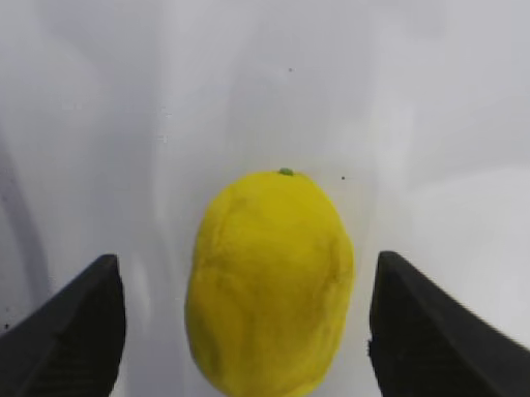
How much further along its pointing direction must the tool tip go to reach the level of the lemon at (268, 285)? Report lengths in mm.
6 mm
